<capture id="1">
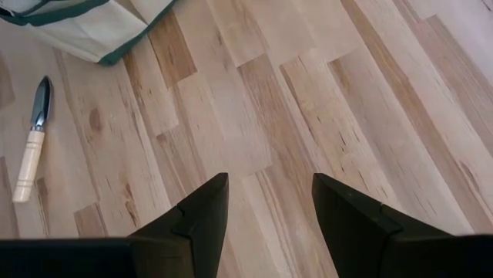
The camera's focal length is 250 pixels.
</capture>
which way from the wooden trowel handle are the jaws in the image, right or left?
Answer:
right
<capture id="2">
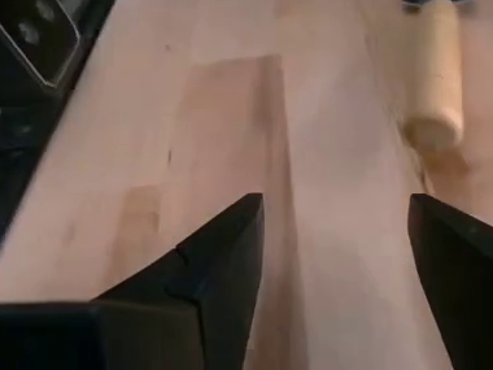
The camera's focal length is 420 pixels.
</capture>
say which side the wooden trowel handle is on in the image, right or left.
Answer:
right
